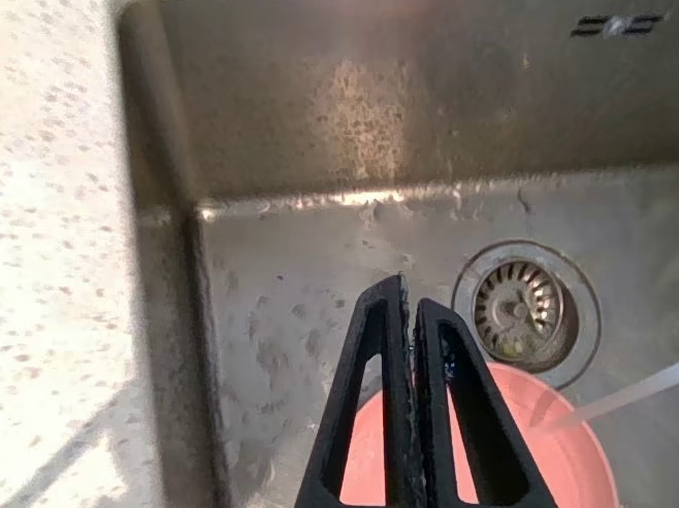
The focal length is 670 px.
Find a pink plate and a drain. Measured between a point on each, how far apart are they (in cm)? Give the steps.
Pink plate: at (569, 452), depth ~ 47.0 cm
Drain: at (523, 295), depth ~ 50.7 cm
Difference in the image plane ~ 11.5 cm
Depth difference = 50.7 - 47.0 = 3.7 cm
Total distance = sqrt(difference in the image plane**2 + depth difference**2) = sqrt(11.5**2 + 3.7**2) = 12.1 cm
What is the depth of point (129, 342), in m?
0.246
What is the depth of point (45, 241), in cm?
24.6
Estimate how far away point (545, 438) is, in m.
0.471
